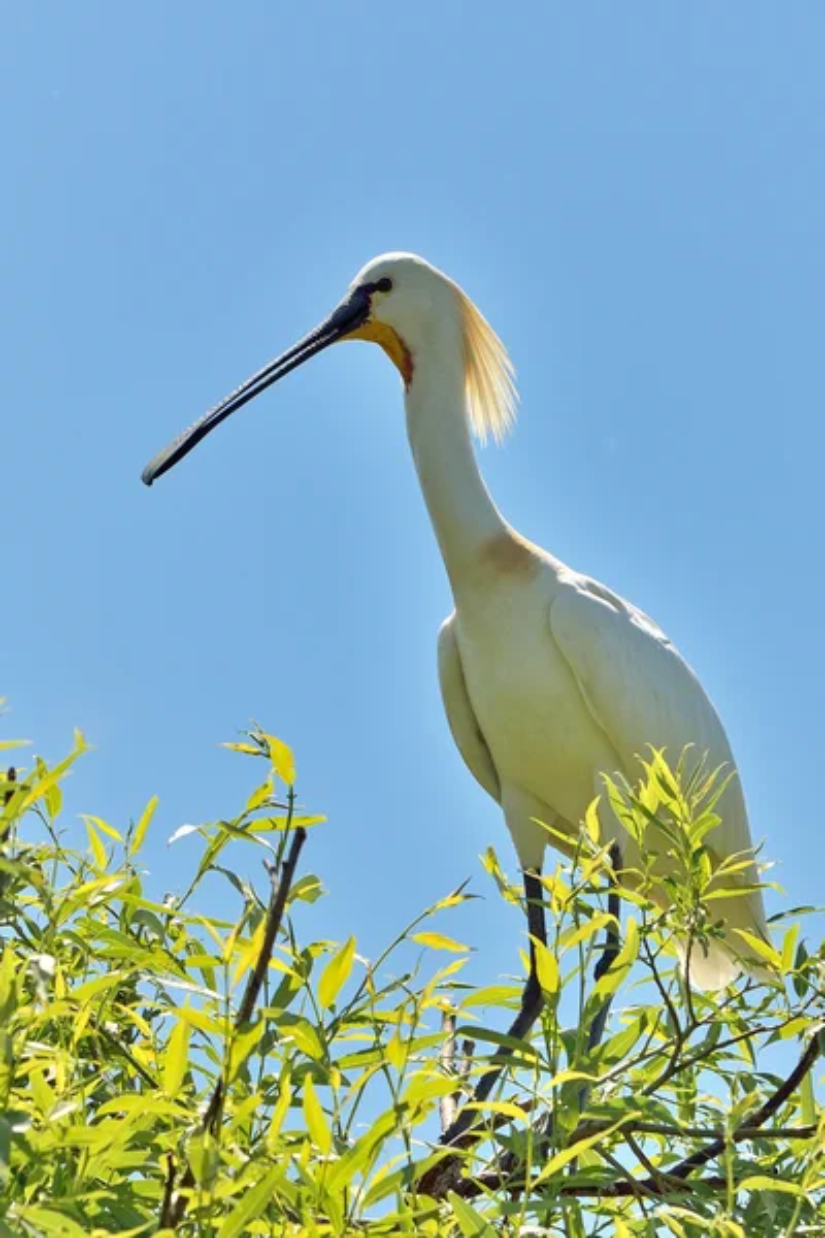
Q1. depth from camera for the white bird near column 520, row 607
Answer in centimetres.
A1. Roughly 219.6 cm

